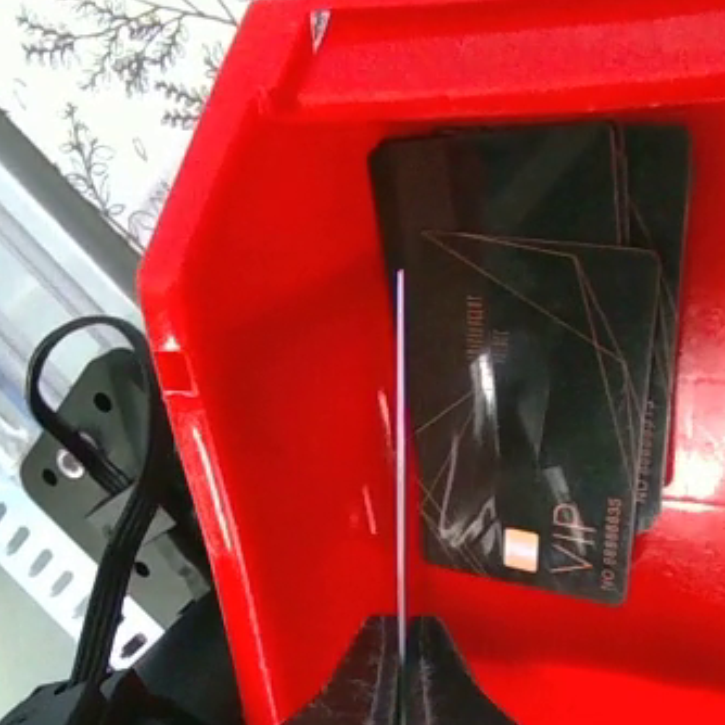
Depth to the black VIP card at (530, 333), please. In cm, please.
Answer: That's 20.3 centimeters.
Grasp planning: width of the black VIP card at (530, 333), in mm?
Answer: It's about 55 millimeters across.
